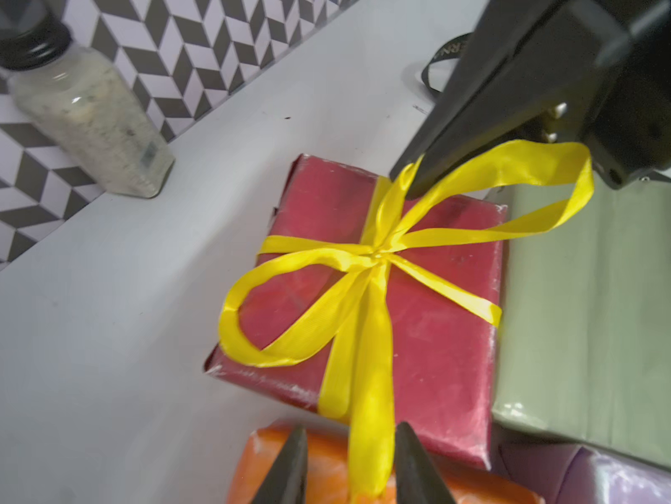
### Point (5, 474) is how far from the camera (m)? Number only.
0.171

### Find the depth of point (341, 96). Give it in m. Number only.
0.321

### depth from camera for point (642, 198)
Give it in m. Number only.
0.197

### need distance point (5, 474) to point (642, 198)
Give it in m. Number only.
0.454

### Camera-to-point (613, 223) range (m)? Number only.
0.188

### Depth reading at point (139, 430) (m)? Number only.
0.183

